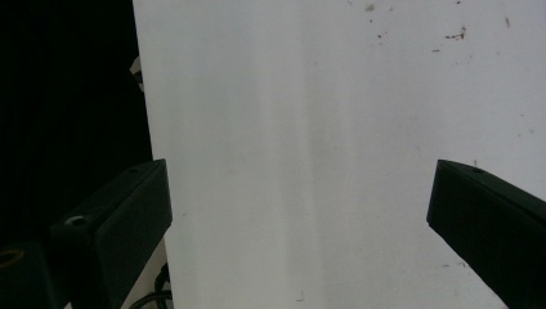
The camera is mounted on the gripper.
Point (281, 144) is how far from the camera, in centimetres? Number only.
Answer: 21.1
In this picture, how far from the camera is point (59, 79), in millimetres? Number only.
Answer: 328
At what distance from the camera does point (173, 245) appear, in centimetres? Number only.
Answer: 21.9
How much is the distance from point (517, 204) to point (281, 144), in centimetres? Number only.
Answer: 15.4
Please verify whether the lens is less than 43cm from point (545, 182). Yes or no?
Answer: Yes.
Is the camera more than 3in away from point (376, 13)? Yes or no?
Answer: Yes.
